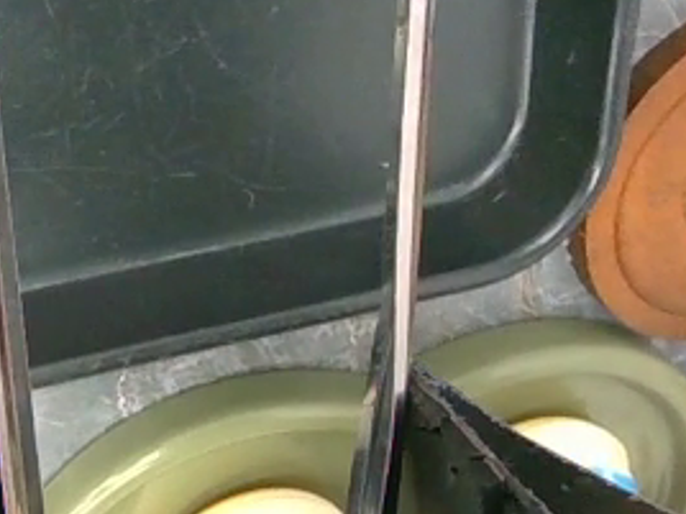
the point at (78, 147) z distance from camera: 24 centimetres.
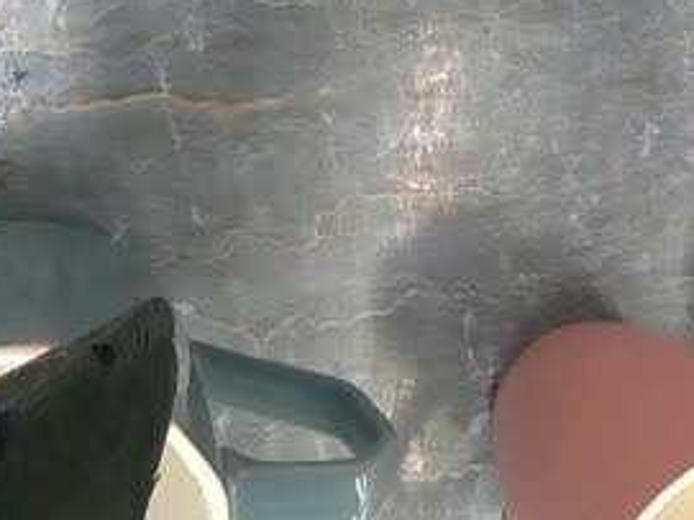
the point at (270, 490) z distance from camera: 20 centimetres.
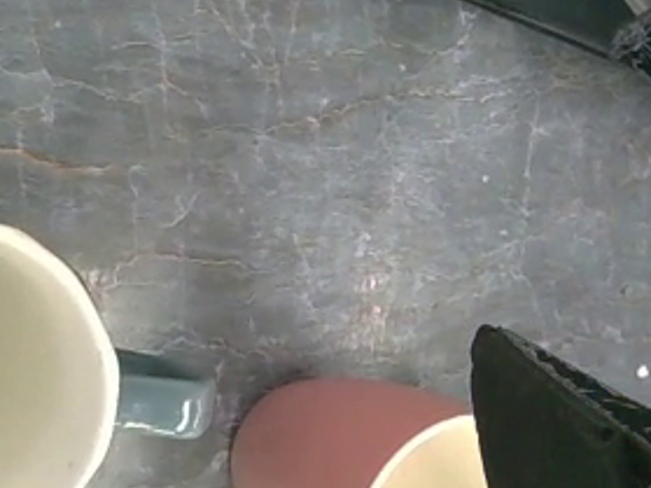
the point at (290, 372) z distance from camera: 36 centimetres.
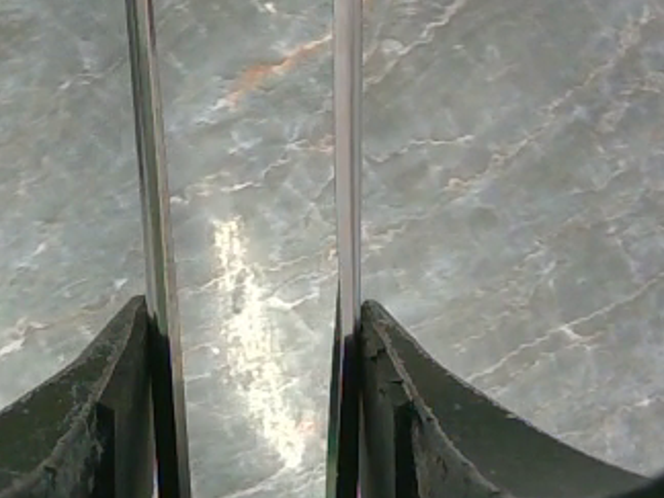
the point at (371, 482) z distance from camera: 12 centimetres.
